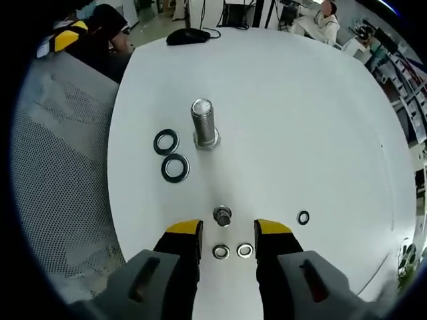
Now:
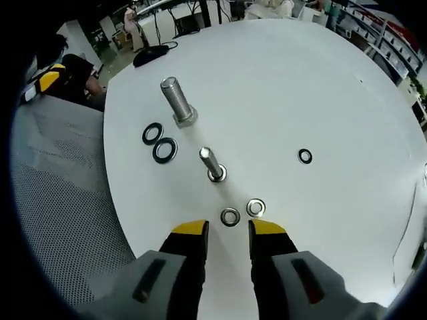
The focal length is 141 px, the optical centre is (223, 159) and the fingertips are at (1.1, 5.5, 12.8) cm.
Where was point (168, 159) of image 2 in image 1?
[176, 180]
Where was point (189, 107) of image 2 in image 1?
[214, 132]
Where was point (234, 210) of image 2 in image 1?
[226, 248]
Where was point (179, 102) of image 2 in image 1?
[206, 130]
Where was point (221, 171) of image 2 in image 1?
[227, 222]
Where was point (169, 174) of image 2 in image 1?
[173, 196]
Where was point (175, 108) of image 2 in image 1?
[200, 132]
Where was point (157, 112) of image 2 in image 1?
[175, 116]
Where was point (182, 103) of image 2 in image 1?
[209, 130]
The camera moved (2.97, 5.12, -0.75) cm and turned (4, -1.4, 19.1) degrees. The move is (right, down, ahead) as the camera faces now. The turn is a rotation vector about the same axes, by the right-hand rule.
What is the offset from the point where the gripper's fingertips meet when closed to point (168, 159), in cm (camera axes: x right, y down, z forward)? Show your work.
Same point in image 1: (176, 180)
Lens distortion: small
With the camera's turn undone = (176, 180) rotated by (-4, 1.4, -19.1) degrees = (190, 204)
Parallax in y = 204 - 159 = 45 px
Pixels from centre = 204 - 159 = 45 px
Depth = (focal length * move down - pixels from centre * move ahead) / parallax = (141 * 5.12 - 45 * (-0.75)) / 45 = (721.92 - (-33.75)) / 45 = 755.67 / 45 = 16.8 cm
Right of the camera ~ -6.9 cm
Down from the camera ~ 0.0 cm
Offset = (right, down, depth) - fingertips = (-6.9, 0.0, 16.8) - (1.1, 5.5, 12.8) = (-8.0, -5.5, 4.0) cm
Is that point where the fingertips would close? no
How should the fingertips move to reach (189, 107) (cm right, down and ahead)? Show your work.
Same point in image 1: (214, 132)
Lens distortion: too large to triangulate
Depth ~ 16.3 cm
Right of the camera ~ -4.3 cm
Down from the camera ~ -6.5 cm
Offset = (right, down, depth) - fingertips = (-4.3, -6.5, 16.3) - (1.1, 5.5, 12.8) = (-5.4, -12.0, 3.5) cm
Is that point where the fingertips would close? no
